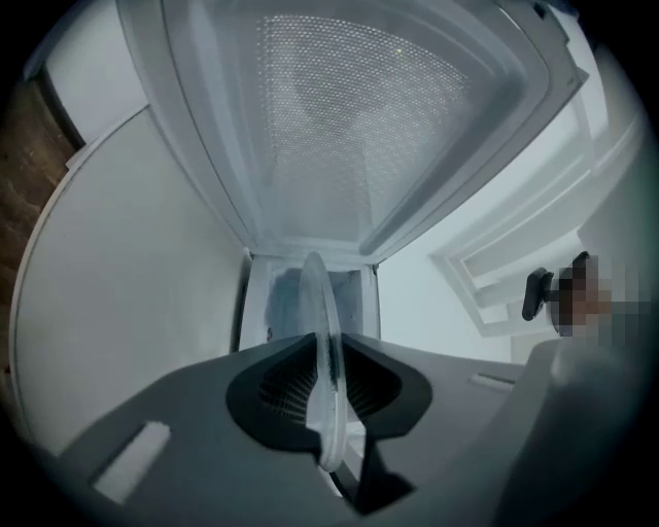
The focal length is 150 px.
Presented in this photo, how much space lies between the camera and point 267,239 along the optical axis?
213 mm

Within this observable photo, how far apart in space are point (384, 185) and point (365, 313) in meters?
0.20

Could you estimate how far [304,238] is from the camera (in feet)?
0.70

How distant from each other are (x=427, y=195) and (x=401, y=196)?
0.086ft

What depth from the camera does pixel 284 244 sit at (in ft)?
0.74

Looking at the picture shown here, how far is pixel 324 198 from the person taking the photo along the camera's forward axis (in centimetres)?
15.0

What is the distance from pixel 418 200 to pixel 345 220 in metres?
0.08

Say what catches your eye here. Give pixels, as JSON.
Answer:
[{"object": "door", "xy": [339, 112]}]

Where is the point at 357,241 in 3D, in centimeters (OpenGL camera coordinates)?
(4.1, 2.8, -21.9)

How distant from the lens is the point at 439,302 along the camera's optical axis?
0.70m

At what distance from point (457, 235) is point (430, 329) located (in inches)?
18.64

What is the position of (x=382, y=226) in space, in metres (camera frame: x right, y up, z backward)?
(0.065, 0.042, -0.181)

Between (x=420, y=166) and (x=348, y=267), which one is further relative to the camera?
(x=348, y=267)

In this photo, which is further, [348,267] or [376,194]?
[348,267]

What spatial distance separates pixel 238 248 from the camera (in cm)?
21.2

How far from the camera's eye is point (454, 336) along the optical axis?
0.65 m

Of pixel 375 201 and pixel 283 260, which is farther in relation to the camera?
pixel 283 260

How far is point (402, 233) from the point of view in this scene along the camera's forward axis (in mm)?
172
